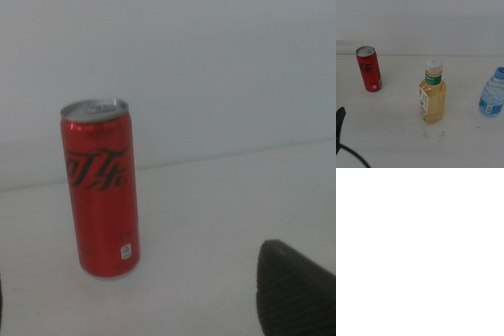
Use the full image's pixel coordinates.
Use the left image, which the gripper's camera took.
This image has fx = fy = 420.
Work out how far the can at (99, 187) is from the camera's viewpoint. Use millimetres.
315 mm from the camera.

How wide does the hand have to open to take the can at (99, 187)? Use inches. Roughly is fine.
2 in

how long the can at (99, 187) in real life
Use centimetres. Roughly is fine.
Maybe 15 cm.

